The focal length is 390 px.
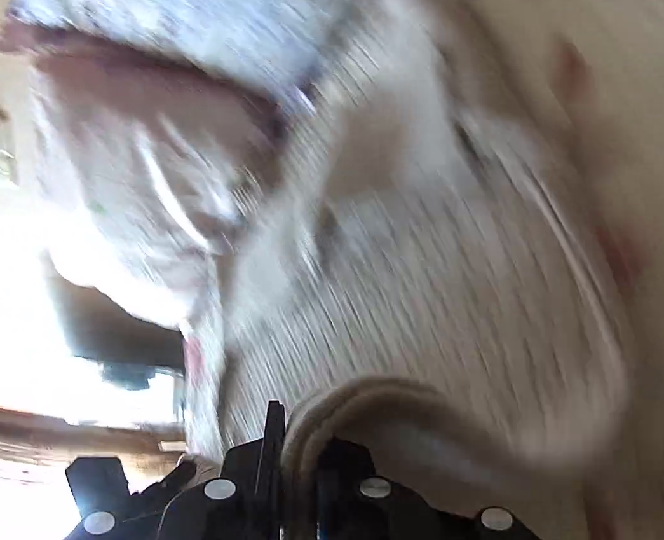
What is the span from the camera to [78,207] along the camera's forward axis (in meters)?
0.458

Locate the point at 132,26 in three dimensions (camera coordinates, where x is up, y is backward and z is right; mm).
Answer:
(252, -299, -189)

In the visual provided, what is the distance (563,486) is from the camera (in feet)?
0.427

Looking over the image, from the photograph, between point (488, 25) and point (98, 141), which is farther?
point (98, 141)

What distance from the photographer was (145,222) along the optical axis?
1.614ft

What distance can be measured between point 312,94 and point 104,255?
409 millimetres

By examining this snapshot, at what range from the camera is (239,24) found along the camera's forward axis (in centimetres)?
30.5

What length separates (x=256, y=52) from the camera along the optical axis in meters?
0.335

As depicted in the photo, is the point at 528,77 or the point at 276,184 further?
the point at 276,184

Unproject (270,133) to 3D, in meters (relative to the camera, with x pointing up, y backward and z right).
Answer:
(0.156, -0.425, -0.067)

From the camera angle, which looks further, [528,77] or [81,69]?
[81,69]

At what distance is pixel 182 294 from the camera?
0.634 m

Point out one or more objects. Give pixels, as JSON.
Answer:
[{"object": "bright window", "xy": [6, 511]}]

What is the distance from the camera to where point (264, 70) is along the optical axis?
35.5cm

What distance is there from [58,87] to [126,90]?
0.093 m

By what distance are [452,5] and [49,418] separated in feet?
11.433

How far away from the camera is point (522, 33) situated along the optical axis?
158mm

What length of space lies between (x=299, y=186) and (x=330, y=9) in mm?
177
